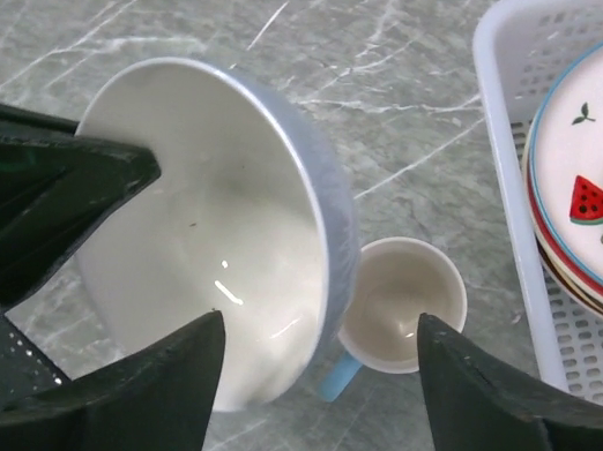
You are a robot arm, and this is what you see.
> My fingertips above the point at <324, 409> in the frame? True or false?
True
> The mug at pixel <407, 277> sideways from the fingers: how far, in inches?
2 to the right
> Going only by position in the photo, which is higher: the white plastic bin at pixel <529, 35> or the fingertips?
The white plastic bin at pixel <529, 35>
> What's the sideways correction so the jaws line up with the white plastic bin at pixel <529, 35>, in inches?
5 to the right
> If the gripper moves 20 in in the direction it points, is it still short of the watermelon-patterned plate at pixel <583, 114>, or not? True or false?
False
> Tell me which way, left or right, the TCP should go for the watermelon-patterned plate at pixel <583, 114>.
right
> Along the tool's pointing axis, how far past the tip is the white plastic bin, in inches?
10
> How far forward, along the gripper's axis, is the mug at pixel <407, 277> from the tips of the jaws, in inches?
5
